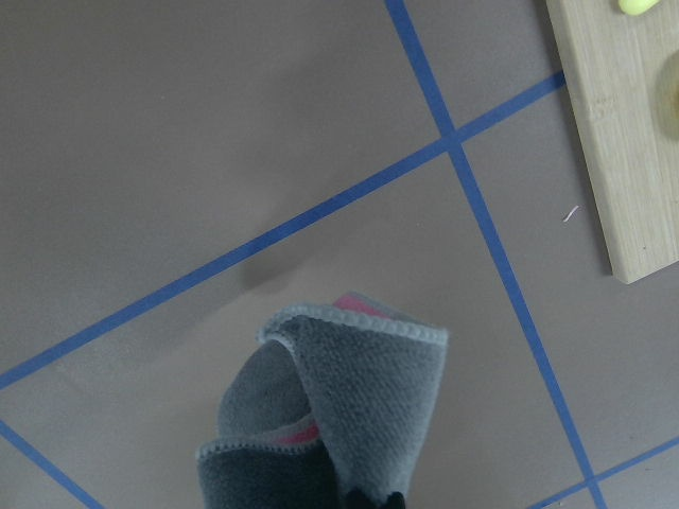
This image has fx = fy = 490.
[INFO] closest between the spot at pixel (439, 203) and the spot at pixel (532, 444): spot at pixel (439, 203)
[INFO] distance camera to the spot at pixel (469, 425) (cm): 43.8
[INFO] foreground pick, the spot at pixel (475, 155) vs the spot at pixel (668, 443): spot at pixel (475, 155)
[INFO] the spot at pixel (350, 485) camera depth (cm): 13.5
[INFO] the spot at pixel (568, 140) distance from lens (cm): 33.9
